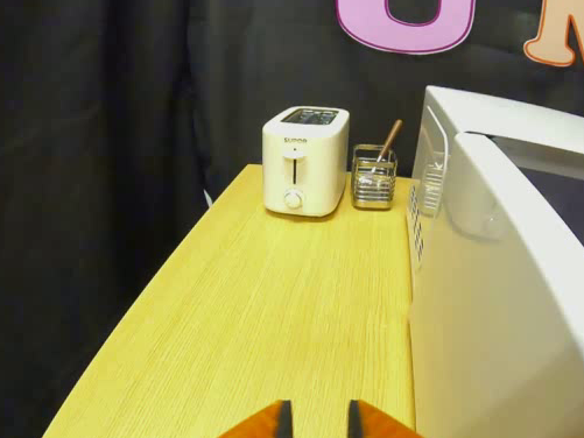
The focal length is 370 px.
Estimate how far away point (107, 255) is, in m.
0.535
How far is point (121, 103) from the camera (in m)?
0.563
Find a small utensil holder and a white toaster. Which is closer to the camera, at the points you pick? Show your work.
Small utensil holder: pixel (371, 168), depth ≈ 64.6 cm
White toaster: pixel (303, 165), depth ≈ 55.5 cm
Comparison: 55.5 < 64.6
Closer: white toaster
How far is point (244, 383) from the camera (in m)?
0.328
